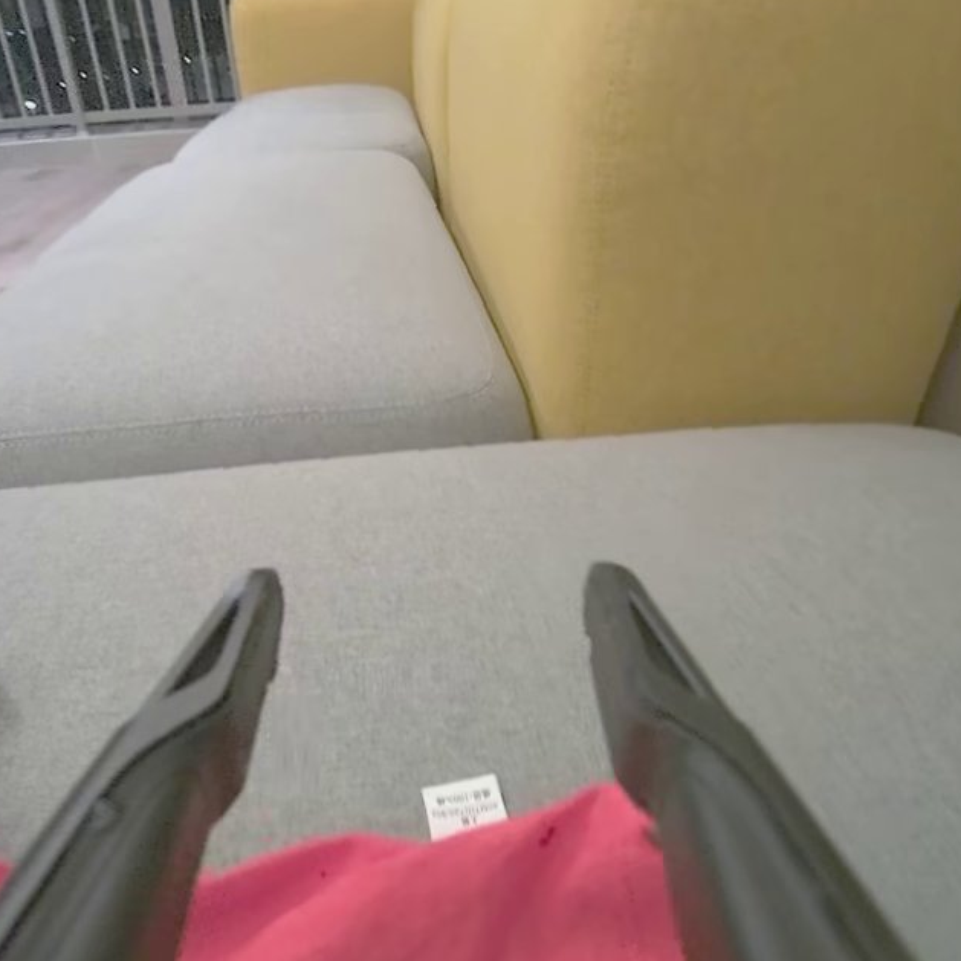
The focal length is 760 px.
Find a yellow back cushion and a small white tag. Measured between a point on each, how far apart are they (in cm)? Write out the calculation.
Yellow back cushion: pixel (734, 78), depth ≈ 45.8 cm
Small white tag: pixel (462, 804), depth ≈ 24.7 cm
Gap across the image ≈ 38.9 cm
Depth gap = 45.8 - 24.7 = 21.1 cm
Total distance = √(gap across the image² + depth gap²) = √(38.9² + 21.1²) = 44.3 cm
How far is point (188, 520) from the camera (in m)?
0.398
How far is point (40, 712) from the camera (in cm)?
28.6
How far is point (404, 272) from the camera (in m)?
0.812
